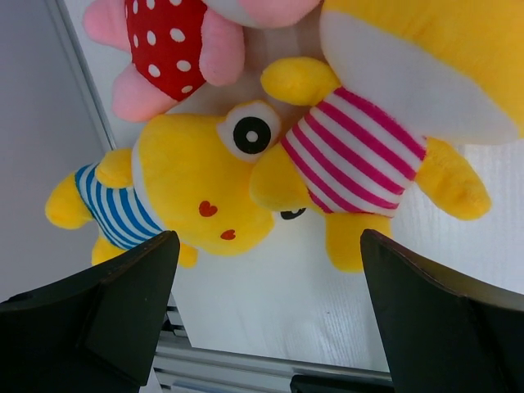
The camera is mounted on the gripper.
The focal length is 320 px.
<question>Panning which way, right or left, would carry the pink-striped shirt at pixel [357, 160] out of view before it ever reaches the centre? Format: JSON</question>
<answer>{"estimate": "left"}</answer>
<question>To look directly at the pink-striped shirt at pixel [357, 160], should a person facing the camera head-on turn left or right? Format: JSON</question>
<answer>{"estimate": "left"}</answer>
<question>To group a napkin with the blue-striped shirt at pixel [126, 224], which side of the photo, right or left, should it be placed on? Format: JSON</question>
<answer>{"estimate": "left"}</answer>
